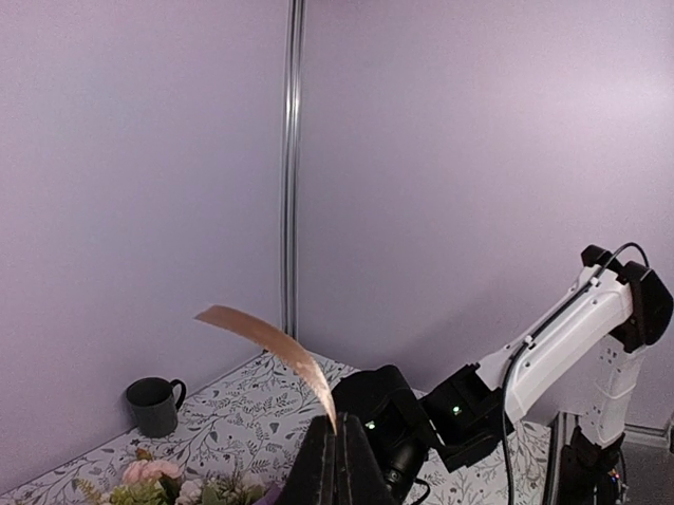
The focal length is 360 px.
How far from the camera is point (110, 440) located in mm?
534

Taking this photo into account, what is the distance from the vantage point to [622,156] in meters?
0.49

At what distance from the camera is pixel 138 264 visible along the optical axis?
577 mm

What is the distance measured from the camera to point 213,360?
2.523 ft

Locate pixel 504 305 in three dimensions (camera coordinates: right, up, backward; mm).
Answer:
(342, -110, -678)

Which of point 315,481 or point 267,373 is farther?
point 267,373

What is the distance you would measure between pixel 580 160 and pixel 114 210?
2.696ft

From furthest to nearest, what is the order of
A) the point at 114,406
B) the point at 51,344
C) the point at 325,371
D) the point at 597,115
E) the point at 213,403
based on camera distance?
1. the point at 325,371
2. the point at 213,403
3. the point at 114,406
4. the point at 597,115
5. the point at 51,344

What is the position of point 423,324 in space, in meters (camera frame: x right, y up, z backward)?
(0.194, -0.163, -0.786)

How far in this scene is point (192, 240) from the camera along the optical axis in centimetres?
67.8

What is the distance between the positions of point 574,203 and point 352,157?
1.581 ft

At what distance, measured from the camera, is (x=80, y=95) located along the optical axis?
16.60 inches

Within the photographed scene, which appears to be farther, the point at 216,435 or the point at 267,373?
the point at 267,373

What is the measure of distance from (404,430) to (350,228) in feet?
1.96

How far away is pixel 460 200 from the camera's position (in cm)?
68.6

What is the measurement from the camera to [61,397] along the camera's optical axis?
454mm

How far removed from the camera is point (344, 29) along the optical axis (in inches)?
28.62

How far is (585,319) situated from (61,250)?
68.9 centimetres

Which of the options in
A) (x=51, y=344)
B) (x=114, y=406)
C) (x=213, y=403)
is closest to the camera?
(x=51, y=344)

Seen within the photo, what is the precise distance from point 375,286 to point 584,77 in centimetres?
63.4

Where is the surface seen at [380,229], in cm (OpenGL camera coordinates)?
(9.7, 5.0, -79.6)

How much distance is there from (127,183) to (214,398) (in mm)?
469

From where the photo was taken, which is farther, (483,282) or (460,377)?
(483,282)
